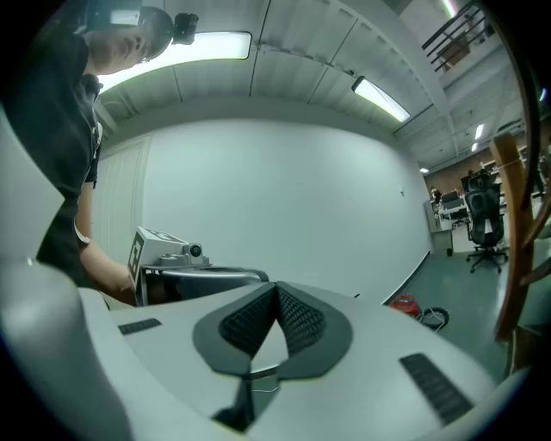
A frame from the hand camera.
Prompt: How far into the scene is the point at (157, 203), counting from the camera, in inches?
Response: I'd say 28.2 inches.

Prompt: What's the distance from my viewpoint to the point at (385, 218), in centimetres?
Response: 125.8 centimetres.

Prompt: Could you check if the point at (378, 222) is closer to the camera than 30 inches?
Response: no

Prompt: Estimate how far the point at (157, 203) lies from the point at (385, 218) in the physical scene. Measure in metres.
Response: Roughly 2.184 metres in a straight line.

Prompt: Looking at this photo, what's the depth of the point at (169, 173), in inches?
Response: I'd estimate 30.3 inches.

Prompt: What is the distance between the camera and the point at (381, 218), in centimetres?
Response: Roughly 123.8 centimetres from the viewpoint.

